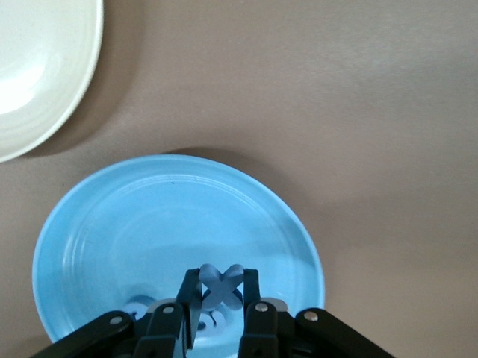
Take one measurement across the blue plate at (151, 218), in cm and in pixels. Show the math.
Actual size: about 17.7 cm
Edge pixels: (34, 256), (302, 226)
Size in the image = sqrt((302 - 34)^2 + (256 - 226)^2) = 270 px
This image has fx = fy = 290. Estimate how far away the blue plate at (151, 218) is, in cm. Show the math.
Depth = focal length * actual size / size in the image = 290 * 17.7 / 270 = 19.0 cm
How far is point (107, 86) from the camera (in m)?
0.192
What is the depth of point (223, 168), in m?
0.175
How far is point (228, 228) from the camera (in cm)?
20.7
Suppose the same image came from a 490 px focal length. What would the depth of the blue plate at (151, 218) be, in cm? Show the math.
Depth = focal length * actual size / size in the image = 490 * 17.7 / 270 = 32.1 cm
